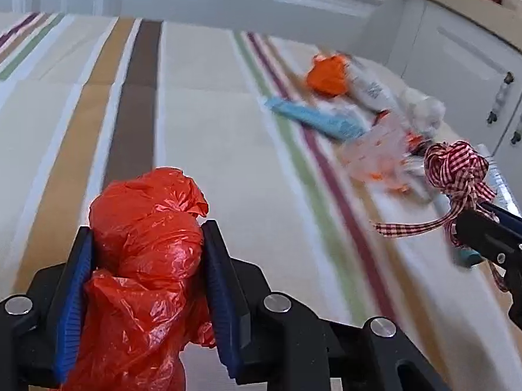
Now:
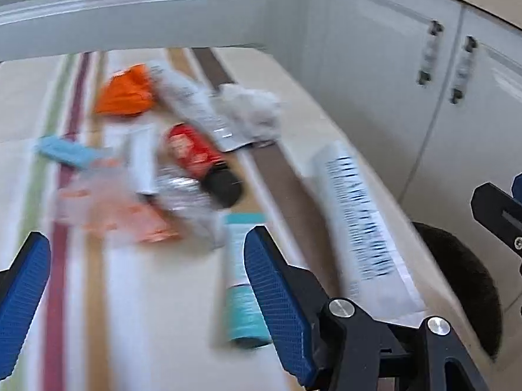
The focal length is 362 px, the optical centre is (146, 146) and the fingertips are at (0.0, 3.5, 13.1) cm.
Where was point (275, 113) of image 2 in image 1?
[440, 117]
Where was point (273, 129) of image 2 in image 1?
[435, 130]
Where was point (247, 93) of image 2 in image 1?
[423, 98]
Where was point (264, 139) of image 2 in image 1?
[429, 136]
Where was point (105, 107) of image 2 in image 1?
[315, 83]
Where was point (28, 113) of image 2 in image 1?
[233, 72]
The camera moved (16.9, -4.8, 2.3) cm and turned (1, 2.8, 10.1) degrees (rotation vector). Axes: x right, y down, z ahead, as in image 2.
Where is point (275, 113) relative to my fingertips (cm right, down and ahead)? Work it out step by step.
In image 1: (440, 117)
Lens distortion: too large to triangulate
Depth by eye ≈ 25.7 cm
Right of the camera ≈ 9.6 cm
Down from the camera ≈ -2.5 cm
From the fingertips = (right, down, depth) − fingertips = (9.6, -2.5, 25.7) − (0.0, 3.5, 13.1) = (9.6, -6.0, 12.6) cm
Between the fingers? no
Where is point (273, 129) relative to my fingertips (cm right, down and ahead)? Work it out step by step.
In image 1: (435, 130)
Lens distortion: too large to triangulate
Depth by eye ≈ 26.5 cm
Right of the camera ≈ 9.7 cm
Down from the camera ≈ -1.3 cm
From the fingertips = (right, down, depth) − fingertips = (9.7, -1.3, 26.5) − (0.0, 3.5, 13.1) = (9.7, -4.8, 13.4) cm
Between the fingers? no
